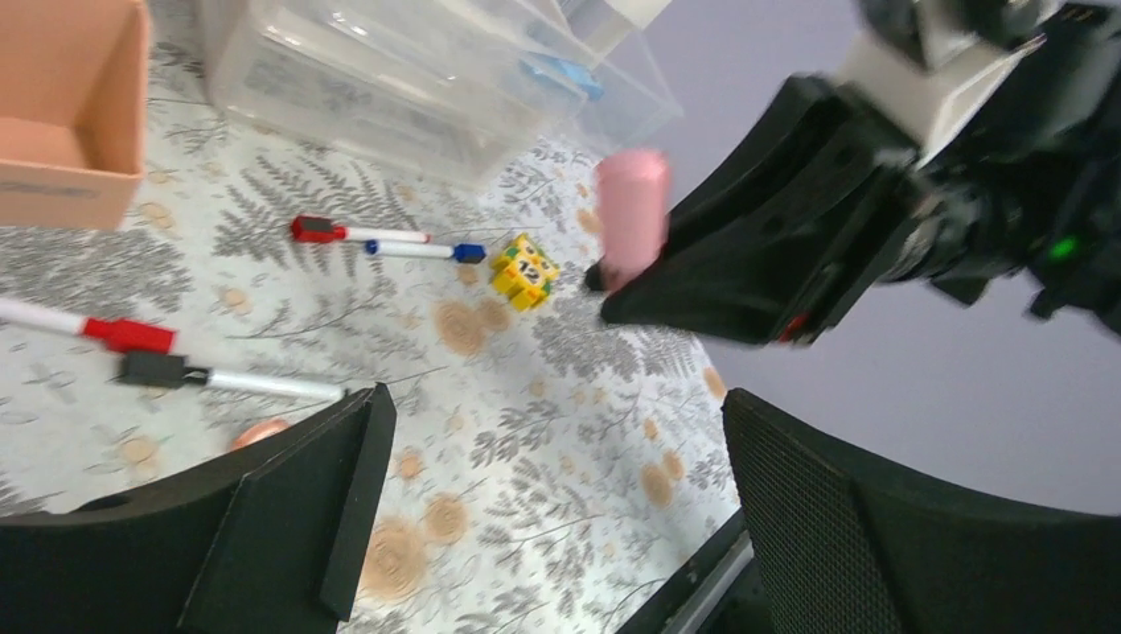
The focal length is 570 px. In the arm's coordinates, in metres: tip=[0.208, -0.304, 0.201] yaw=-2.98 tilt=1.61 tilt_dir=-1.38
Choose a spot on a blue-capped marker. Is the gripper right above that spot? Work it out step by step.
Blue-capped marker: pixel (468, 254)
Spot straight below the gripper: (263, 577)
Gap right in the image ≈ 0.065 m
Gap up in the image ≈ 0.258 m
Image right, in the arm's axes = (cos(yaw), sin(yaw)) = (cos(-2.98), sin(-2.98)) = (-0.987, -0.161)
Image up, in the arm's axes = (-sin(yaw), cos(yaw)) = (0.161, -0.987)
Move = gap right · image right + gap up · image up = 0.065 · (-0.987, -0.161) + 0.258 · (0.161, -0.987) = (-0.023, -0.265) m
Goal = tip + move = (0.208, -0.304) + (-0.023, -0.265) = (0.185, -0.569) m
Distance to move = √((-0.023)² + (-0.265)²) = 0.266 m
Lined up (within 0.02 m)? 0.266 ≥ 0.02, so no
